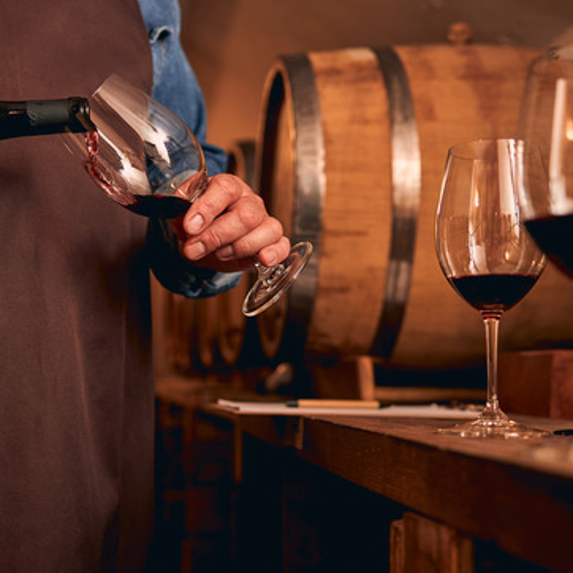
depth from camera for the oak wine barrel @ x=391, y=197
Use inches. It's roughly 77.4 inches from the lens.
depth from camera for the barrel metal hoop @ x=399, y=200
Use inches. It's roughly 77.1 inches from the lens.
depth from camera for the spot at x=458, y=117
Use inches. It's roughly 78.8 inches from the lens.
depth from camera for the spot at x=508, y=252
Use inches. It's roughly 47.1 inches from the lens.
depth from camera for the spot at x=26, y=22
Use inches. It's roughly 62.5 inches from the lens.
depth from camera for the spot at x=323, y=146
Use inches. It's roughly 78.9 inches from the lens.
